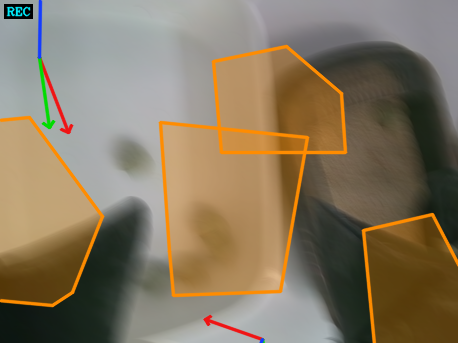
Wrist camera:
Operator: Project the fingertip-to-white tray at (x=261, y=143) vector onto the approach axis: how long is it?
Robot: 13.4 cm
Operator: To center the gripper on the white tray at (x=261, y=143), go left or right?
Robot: right
